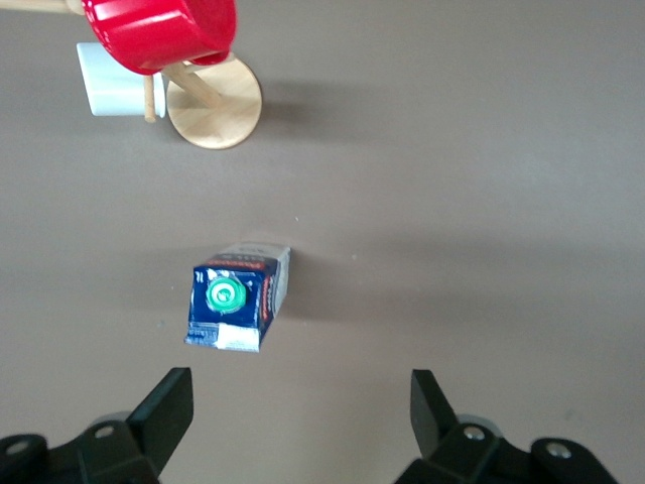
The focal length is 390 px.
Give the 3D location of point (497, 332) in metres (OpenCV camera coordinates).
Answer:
(0.251, 0.126, 0.569)

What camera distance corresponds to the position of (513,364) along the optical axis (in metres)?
0.576

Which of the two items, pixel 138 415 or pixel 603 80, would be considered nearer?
pixel 138 415

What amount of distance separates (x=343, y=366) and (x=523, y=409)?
28.2cm

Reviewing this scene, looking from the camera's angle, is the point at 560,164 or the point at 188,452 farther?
the point at 188,452

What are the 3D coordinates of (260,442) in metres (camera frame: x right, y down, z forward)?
(-0.100, 0.301, 0.598)

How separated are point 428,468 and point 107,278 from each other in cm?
58.6

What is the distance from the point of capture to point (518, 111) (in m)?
0.527

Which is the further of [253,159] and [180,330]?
[180,330]

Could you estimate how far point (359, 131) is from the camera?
20.96 inches

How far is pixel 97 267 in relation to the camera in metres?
0.561

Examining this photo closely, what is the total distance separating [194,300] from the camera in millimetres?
363

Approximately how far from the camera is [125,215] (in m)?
0.550

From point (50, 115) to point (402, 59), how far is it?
48.5 cm

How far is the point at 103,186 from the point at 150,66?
336mm

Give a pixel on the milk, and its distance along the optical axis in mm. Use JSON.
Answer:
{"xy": [238, 303], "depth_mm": 360}

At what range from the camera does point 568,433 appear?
1.937 feet

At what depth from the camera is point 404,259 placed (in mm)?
556
